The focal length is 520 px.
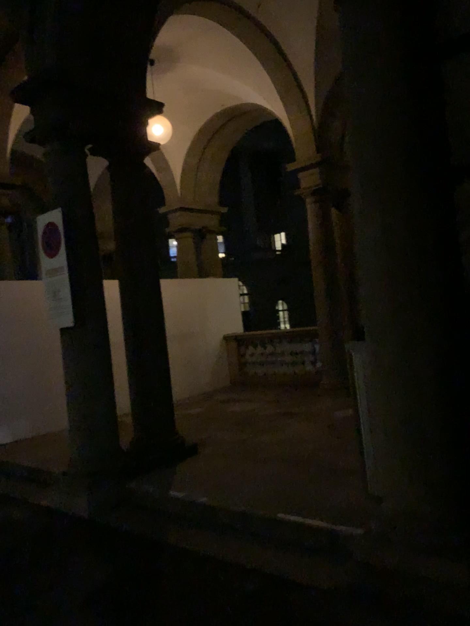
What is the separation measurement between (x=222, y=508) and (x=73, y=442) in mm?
1523

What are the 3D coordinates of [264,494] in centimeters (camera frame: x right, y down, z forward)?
(22, 135, 377)

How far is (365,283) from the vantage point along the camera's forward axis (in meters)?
2.63

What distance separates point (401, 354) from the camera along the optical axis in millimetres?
2557

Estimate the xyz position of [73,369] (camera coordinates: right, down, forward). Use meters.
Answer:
(-1.38, 0.54, 4.51)

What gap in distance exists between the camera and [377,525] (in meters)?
2.63

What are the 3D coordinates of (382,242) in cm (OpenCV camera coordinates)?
(73, -32, 257)

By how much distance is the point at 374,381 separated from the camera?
266 cm

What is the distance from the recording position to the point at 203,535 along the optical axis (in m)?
3.55

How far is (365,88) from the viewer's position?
2.61 m

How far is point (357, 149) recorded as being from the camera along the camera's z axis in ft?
8.78

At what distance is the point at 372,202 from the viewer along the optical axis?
8.52 ft

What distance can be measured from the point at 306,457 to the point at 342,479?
63cm

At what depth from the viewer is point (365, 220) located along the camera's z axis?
8.60 ft
